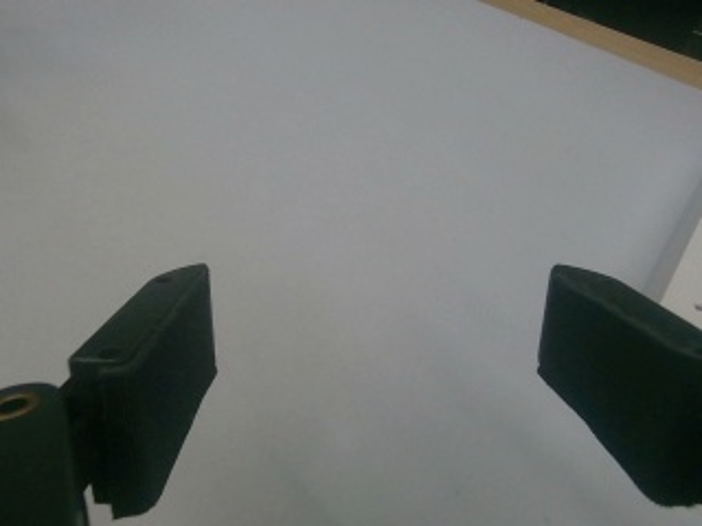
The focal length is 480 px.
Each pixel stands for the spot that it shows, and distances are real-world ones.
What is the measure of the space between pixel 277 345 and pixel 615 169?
0.226 m

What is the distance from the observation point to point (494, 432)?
0.177 m

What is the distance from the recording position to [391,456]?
167 mm

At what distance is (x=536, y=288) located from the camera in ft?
0.735

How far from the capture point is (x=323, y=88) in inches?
12.82

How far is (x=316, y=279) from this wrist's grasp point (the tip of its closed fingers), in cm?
10.5

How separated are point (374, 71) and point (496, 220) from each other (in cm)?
16.1

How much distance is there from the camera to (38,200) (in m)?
0.233

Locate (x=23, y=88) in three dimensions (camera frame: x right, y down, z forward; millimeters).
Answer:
(-216, -115, 300)

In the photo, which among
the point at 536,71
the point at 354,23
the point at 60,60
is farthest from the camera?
the point at 354,23

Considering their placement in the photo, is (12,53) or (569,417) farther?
(12,53)

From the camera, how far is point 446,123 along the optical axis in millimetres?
308

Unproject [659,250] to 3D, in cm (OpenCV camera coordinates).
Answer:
(15.4, -0.6, 24.7)

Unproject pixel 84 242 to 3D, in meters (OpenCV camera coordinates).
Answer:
(-0.126, -0.010, 0.218)

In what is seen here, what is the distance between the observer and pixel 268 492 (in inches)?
6.10

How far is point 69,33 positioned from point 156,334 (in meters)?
0.388

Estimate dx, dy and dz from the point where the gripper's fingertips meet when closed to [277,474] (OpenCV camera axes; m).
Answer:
(-0.027, 0.065, 0.046)

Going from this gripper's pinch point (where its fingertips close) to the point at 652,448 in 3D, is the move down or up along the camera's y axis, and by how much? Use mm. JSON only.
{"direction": "down", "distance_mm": 22}

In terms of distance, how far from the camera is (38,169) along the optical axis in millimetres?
248

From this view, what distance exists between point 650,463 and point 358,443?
0.358 ft

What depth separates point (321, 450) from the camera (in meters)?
0.166

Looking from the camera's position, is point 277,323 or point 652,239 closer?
point 277,323

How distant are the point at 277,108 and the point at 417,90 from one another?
99 mm

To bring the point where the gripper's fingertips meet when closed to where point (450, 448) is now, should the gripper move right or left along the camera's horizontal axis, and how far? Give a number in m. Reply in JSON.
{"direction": "right", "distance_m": 0.033}

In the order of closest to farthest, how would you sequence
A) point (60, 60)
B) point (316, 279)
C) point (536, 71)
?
point (316, 279), point (60, 60), point (536, 71)

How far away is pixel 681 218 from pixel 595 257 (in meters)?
0.065

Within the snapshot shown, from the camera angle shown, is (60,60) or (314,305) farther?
(60,60)
